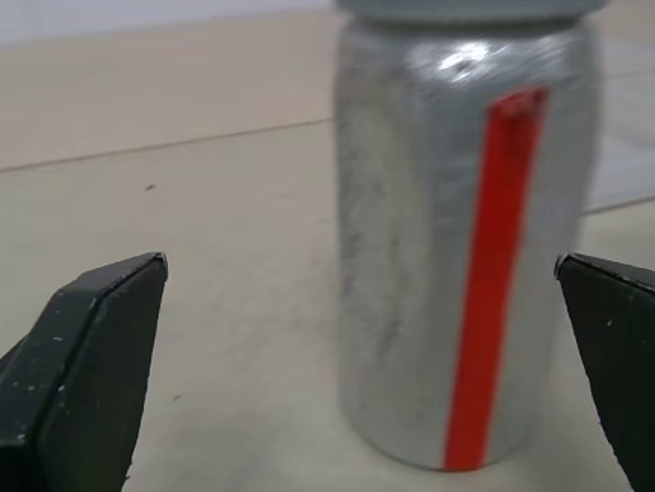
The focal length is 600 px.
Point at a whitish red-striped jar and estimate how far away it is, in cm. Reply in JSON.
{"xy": [466, 109], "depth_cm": 9.6}
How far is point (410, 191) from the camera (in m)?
0.11
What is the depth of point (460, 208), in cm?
10.4
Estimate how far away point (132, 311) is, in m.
0.09
